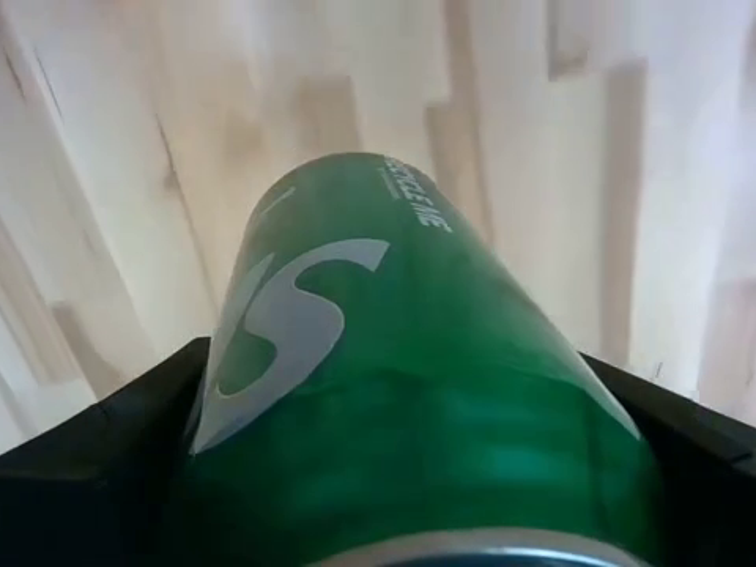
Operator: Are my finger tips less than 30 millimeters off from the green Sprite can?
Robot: nope
